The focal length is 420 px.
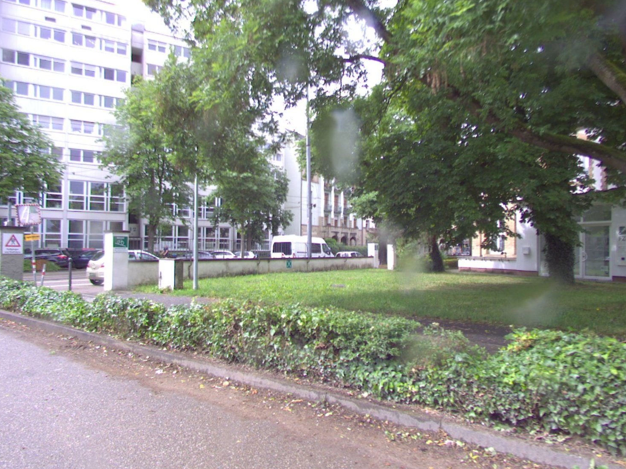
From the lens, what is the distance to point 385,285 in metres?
14.1

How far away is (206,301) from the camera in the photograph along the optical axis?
10041 mm

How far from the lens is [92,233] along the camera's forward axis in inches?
1620

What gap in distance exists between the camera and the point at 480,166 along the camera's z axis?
11.4m

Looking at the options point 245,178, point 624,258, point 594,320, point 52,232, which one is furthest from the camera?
point 52,232

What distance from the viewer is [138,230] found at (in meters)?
47.5

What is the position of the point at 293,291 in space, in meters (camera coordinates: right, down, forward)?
(-0.55, 1.50, 11.56)

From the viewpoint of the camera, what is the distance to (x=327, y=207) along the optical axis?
72.0 metres

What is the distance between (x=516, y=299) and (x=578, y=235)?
4118 mm

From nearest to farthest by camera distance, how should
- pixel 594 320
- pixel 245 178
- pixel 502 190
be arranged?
pixel 594 320, pixel 502 190, pixel 245 178

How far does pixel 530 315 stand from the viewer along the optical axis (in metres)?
7.21

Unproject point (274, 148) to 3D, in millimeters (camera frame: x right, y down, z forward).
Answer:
(-981, -2107, 10704)

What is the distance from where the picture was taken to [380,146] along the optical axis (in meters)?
12.7

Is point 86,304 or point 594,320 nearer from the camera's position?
point 594,320

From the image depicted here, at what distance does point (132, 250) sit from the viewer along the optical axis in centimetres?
1388

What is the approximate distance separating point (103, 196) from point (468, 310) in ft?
137

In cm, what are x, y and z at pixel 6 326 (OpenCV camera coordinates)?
(-526, 154, 711)

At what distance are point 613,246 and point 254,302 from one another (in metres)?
16.2

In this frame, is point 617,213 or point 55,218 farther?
point 55,218

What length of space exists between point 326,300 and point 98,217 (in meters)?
38.6

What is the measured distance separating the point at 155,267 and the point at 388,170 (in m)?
8.49

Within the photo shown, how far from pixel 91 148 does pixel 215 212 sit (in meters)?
13.6

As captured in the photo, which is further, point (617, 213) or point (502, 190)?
point (617, 213)
